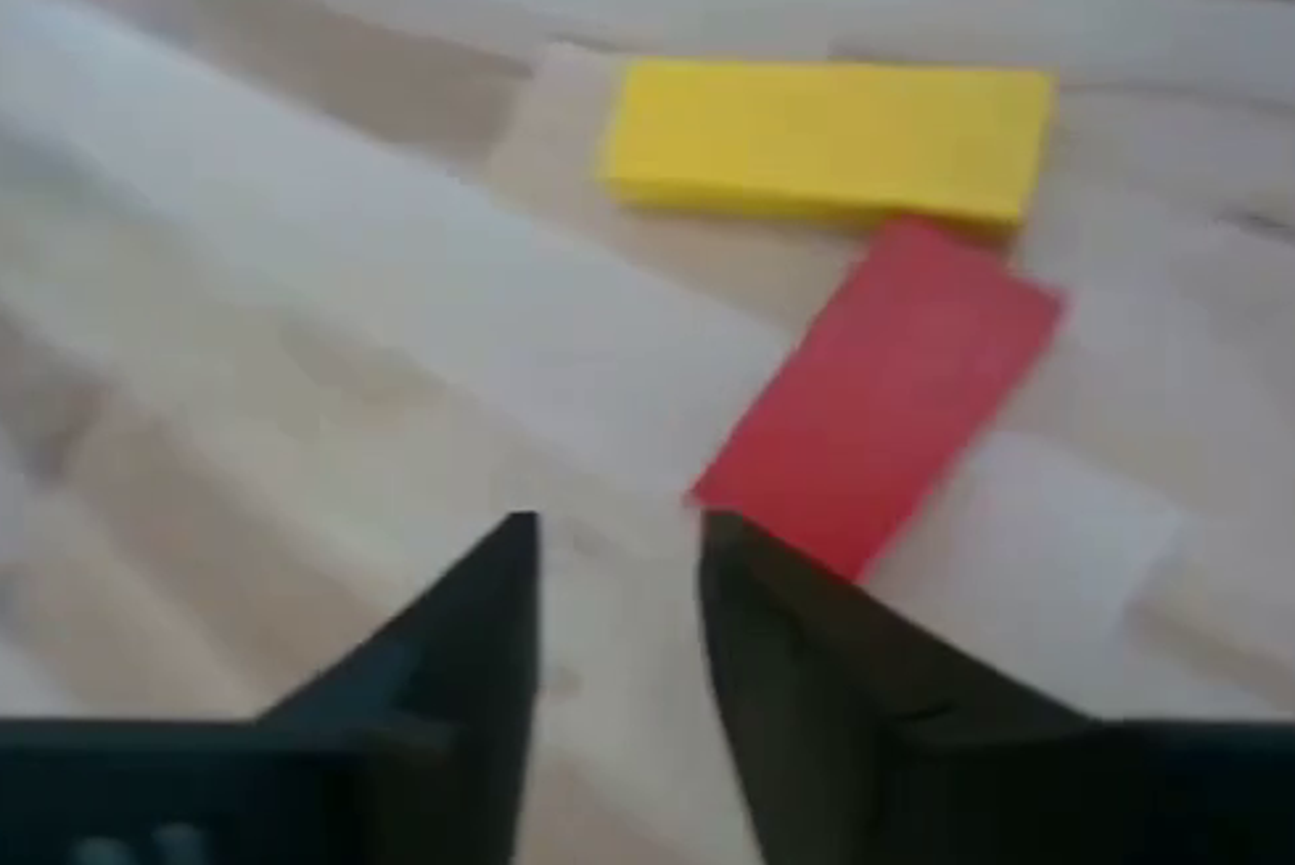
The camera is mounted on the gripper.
[request] In standard image coordinates, is the x value of the red block at [928, 337] less than half the image width?
[reply] No.
[request] With y measured upward from the image's bottom edge, which of the yellow bar block at [839, 144] or the red block at [928, 337] comes first when sorting by y ascending?
[reply] The red block.
